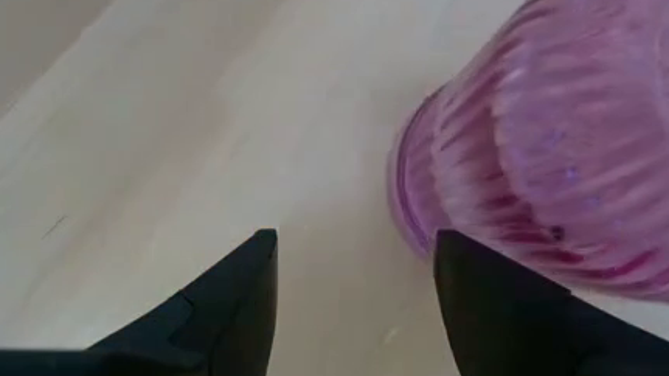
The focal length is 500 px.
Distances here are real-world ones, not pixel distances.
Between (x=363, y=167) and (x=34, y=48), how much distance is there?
12.2 centimetres

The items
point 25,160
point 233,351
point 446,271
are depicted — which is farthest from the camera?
point 25,160

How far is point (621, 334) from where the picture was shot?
66 millimetres

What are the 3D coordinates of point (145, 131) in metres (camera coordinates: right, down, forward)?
(-0.065, -0.019, 0.167)

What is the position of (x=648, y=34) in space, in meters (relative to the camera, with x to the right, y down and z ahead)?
(0.048, -0.023, 0.077)

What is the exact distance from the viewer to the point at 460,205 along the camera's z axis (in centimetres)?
10.1

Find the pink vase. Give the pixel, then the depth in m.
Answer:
[599, 125], 0.079 m

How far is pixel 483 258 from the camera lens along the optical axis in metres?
0.091

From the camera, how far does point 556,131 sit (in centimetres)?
8.1

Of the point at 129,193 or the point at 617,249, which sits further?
the point at 129,193

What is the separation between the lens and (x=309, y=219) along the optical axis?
0.168 meters

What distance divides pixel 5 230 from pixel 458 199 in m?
0.146

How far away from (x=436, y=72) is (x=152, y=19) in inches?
4.01

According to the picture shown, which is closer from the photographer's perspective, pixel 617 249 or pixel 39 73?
pixel 617 249

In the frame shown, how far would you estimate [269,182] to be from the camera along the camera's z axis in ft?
0.553

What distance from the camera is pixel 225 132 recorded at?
16.9cm

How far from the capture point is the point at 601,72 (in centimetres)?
7.9

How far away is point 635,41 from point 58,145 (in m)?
0.165
